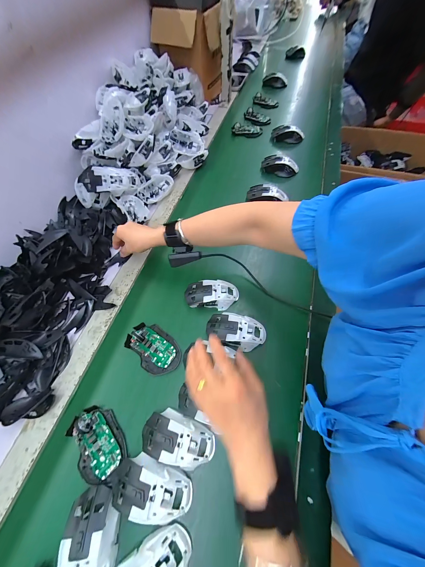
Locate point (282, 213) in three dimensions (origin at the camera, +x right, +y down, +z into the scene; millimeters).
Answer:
(109, -109, 317)

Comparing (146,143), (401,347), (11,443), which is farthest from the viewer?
(146,143)

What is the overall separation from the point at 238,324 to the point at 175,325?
0.175 meters

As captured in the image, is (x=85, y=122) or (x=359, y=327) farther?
(x=85, y=122)

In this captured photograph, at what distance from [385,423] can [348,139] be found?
1.302 m

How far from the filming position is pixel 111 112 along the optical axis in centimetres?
56.8

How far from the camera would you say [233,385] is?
253 mm

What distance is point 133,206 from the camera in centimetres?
59.1

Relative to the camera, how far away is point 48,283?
454mm

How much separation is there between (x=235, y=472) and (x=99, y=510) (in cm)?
22.2

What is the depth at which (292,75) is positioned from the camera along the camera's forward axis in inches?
47.11

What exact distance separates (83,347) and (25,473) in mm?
199

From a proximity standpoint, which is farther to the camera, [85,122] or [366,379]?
[85,122]

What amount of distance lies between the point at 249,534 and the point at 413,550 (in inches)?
5.30

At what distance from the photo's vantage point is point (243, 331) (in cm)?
39.0

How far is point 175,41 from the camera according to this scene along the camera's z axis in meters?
0.732

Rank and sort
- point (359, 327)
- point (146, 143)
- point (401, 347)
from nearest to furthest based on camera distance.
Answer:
point (401, 347)
point (359, 327)
point (146, 143)

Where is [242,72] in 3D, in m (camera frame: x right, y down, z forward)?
(0.152, -1.076, 1.041)

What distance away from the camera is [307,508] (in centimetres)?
29.1

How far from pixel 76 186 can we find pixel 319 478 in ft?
2.730

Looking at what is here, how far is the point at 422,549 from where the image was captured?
14.7 centimetres

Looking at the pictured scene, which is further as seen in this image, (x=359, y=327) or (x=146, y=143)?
(x=146, y=143)

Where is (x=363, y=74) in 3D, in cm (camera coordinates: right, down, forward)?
(70.3, -97.2, 95.0)
